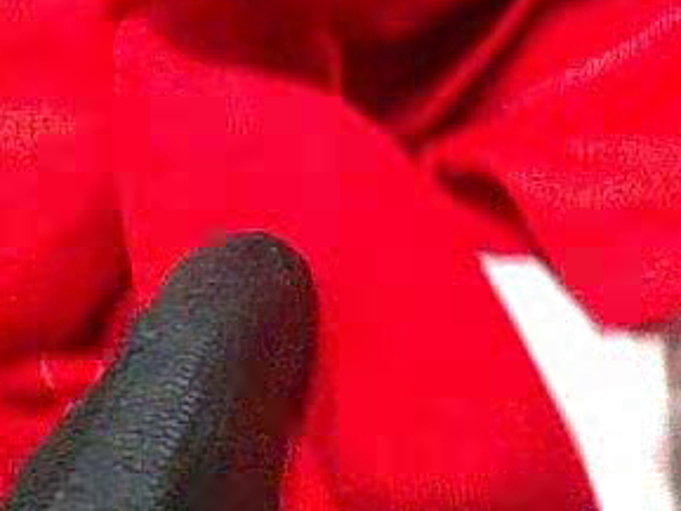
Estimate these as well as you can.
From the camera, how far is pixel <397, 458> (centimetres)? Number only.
10.4
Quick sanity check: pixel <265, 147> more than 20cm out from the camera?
Nope.
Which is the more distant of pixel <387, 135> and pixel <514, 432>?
pixel <387, 135>
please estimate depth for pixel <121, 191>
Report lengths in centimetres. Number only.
12.6
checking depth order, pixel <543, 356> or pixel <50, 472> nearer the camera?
pixel <50, 472>
